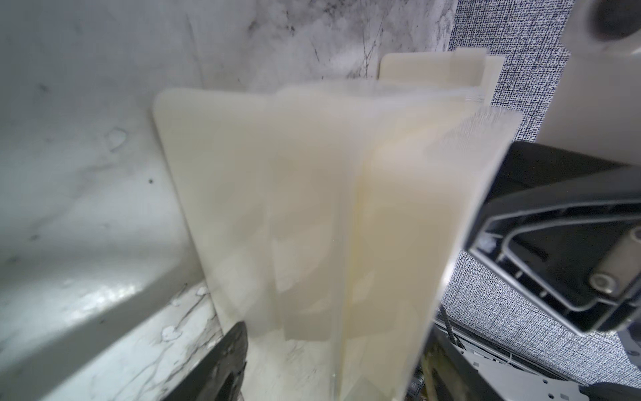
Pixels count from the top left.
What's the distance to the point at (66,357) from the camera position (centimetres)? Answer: It's about 6.0 cm away.
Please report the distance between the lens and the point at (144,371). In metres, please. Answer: 0.080 m from the camera.
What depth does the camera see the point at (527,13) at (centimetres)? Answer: Around 38.8 cm.
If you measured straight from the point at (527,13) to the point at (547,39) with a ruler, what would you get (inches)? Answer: 2.1 in or so.
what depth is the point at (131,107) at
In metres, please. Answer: 0.057 m.
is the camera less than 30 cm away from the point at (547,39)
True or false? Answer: False
